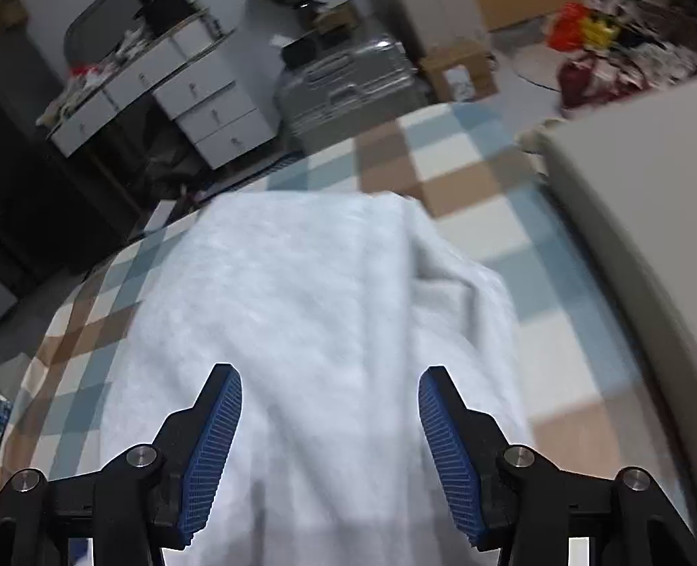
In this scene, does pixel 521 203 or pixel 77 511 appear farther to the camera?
pixel 521 203

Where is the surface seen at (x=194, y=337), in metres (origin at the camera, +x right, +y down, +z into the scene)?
(-0.074, 0.027, 0.191)

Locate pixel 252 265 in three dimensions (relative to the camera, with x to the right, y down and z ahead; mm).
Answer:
(-48, -9, 208)

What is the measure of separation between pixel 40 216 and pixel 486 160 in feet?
7.89

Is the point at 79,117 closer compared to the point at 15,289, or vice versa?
the point at 79,117

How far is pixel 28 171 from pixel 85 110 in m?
0.56

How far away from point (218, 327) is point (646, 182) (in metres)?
0.25

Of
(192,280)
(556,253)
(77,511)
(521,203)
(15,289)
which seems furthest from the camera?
(15,289)

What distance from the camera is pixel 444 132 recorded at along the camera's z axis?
427 mm

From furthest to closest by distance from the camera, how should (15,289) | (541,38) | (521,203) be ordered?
(15,289)
(541,38)
(521,203)

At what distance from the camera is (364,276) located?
0.599ft

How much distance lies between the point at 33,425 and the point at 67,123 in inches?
64.83

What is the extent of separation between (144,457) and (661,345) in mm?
218

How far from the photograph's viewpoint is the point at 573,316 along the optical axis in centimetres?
22.7

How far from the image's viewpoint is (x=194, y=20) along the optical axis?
1.33 m

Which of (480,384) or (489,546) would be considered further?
(480,384)

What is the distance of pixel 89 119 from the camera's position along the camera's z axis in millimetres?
1492

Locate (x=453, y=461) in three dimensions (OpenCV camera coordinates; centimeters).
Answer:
(2.3, 4.0, 8.5)

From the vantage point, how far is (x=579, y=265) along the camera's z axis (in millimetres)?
246

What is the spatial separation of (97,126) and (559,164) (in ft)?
6.20

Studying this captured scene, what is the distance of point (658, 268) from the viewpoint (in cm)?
16.6

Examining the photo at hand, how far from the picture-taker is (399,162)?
1.398 ft

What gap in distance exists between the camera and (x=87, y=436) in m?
0.36
